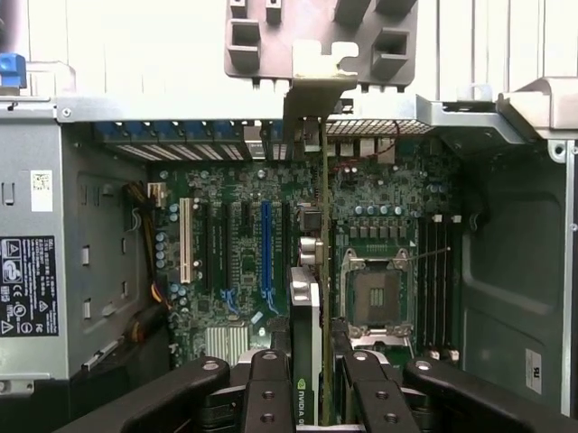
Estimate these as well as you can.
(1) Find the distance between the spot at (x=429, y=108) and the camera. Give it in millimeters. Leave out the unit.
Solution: 233
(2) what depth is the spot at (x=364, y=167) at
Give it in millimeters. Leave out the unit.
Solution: 366
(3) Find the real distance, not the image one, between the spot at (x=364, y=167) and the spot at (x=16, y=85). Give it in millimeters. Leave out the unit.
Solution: 290
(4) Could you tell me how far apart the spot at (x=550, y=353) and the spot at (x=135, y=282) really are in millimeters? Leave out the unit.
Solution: 343
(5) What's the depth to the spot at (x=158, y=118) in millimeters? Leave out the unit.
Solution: 216
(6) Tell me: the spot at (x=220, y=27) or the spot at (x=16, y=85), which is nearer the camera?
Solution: spot at (x=16, y=85)
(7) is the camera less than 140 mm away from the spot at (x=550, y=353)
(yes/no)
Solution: no
